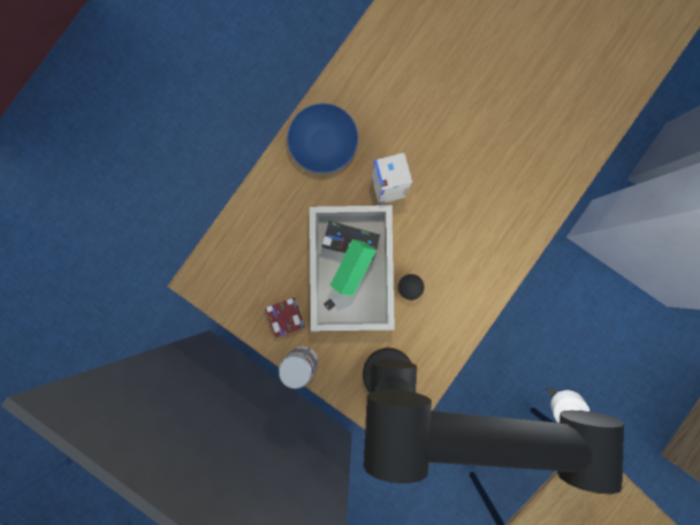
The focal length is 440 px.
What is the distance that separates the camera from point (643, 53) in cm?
115.2

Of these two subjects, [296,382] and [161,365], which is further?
[161,365]

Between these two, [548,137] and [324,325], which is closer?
[324,325]

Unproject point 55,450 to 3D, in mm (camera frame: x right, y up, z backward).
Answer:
(-1280, -820, -1942)

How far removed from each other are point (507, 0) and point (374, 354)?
987 millimetres

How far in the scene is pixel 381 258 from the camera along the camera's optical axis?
1.14 meters

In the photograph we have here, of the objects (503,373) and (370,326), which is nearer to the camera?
(370,326)

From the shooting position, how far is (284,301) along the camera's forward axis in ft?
3.67

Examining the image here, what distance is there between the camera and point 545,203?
44.99 inches

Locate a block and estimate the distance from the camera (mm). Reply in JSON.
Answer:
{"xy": [352, 267], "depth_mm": 1030}

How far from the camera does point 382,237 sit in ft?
3.76

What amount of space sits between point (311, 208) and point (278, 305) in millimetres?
258

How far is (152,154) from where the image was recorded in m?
1.99

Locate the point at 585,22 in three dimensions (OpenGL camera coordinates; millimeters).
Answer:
(619, 630, -1159)

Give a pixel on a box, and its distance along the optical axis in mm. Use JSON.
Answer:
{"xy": [284, 317], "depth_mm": 1118}

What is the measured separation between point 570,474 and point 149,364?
3.648 ft

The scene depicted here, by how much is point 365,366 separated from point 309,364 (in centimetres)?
16.5

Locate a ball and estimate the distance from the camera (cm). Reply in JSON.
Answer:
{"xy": [411, 287], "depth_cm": 107.6}

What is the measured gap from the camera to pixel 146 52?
78.93 inches

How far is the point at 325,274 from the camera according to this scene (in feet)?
3.76
